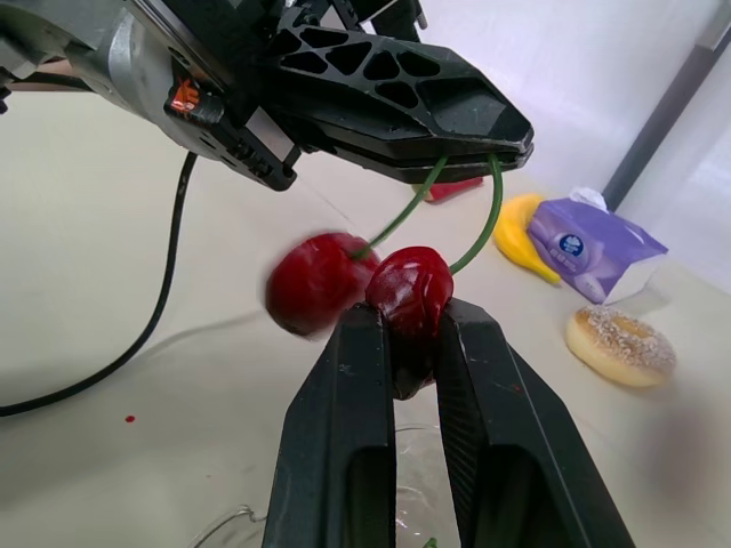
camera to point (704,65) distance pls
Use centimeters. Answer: 63.1 centimeters.
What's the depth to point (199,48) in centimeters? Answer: 11.0 centimeters.
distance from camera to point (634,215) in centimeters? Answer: 75.0 centimeters.
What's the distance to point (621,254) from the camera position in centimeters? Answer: 45.1 centimeters.
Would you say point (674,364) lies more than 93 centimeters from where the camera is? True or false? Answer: False.
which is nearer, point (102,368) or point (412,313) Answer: Point (412,313).
